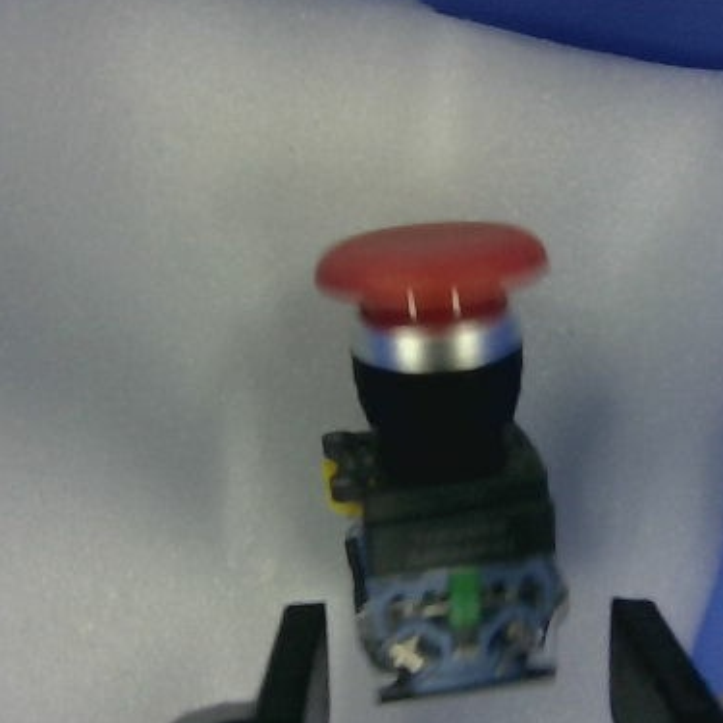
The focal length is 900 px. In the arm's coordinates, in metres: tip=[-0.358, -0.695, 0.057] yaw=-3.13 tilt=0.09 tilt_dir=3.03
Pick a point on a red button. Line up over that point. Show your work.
Red button: at (446, 270)
Going straight down, the gripper lands at: (465, 644)
Gap right in the image ≈ -0.002 m
Gap up in the image ≈ 0.068 m
Image right, in the arm's axes = (cos(yaw), sin(yaw)) = (cos(-3.13), sin(-3.13)) = (-1.000, -0.012)
Image up, in the arm's axes = (-sin(yaw), cos(yaw)) = (0.012, -1.000)
Move = gap right × image right + gap up × image up = -0.002 × (-1.000, -0.012) + 0.068 × (0.012, -1.000) = (0.003, -0.068) m
Target = tip + move = (-0.358, -0.695) + (0.003, -0.068) = (-0.355, -0.763) m
Distance to move = √(0.003² + (-0.068)²) = 0.068 m
Lined up already (within 0.02 m)? 0.068 ≥ 0.02, so no
